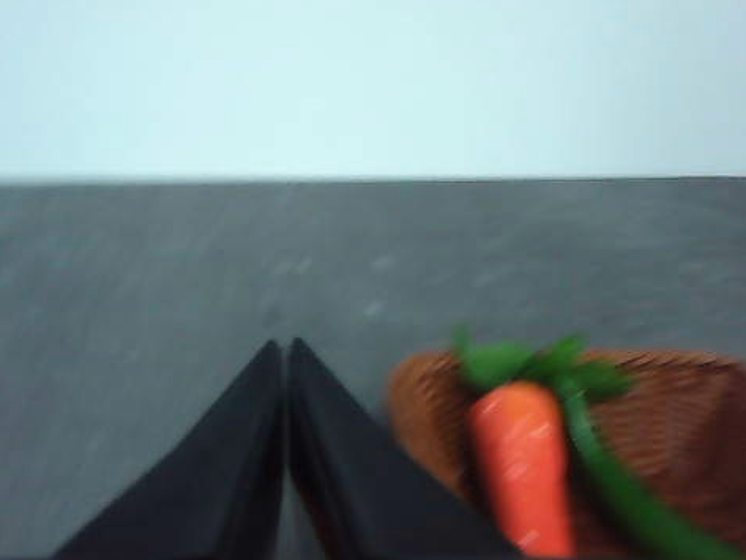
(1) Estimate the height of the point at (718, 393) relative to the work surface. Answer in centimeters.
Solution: ~5.2 centimetres
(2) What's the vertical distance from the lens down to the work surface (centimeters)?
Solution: ~28.2 centimetres
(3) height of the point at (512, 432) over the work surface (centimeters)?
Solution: ~6.4 centimetres
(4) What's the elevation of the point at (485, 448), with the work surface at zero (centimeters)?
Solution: ~5.5 centimetres
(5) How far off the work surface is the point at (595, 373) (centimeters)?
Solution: ~6.5 centimetres
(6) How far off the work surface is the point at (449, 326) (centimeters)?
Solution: ~0.0 centimetres
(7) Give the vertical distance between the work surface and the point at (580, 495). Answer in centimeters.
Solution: ~2.3 centimetres
